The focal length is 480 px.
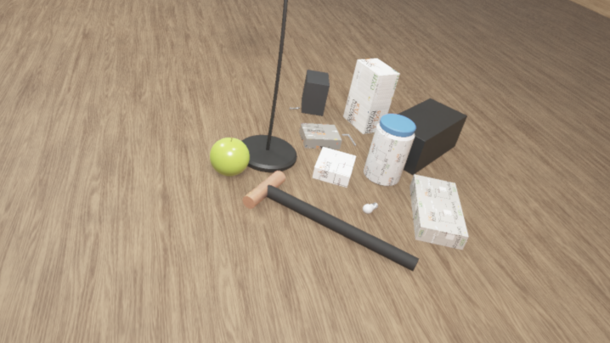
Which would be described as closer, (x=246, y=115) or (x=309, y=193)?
(x=309, y=193)

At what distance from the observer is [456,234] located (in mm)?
891

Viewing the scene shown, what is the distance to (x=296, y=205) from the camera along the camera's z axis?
35.37 inches

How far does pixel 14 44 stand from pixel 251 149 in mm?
767

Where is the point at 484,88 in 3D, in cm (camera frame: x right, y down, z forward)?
(60.9, -28.1, 162.7)

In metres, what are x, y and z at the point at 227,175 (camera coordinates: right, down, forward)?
(-0.153, 0.007, 0.949)

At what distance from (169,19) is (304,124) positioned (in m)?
0.797

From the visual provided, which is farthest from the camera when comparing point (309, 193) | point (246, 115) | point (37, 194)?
point (246, 115)

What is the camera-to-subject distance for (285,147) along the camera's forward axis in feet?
3.490

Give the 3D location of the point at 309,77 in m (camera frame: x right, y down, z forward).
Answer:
(0.012, -0.239, 1.223)

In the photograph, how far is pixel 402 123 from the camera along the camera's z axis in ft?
3.239

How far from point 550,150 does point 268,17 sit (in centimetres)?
110.9

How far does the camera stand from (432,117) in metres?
1.147

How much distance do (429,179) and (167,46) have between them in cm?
89.5

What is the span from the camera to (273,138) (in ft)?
3.557

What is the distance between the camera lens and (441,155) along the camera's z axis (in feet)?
3.906

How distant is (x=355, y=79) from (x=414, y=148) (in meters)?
0.252

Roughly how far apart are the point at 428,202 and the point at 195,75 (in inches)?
28.89

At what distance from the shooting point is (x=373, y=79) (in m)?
1.143

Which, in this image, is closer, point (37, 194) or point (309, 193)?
point (37, 194)

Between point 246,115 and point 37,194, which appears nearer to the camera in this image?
point 37,194

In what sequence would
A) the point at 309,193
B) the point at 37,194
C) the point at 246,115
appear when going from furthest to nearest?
the point at 246,115, the point at 309,193, the point at 37,194

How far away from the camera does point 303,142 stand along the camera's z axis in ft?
3.667
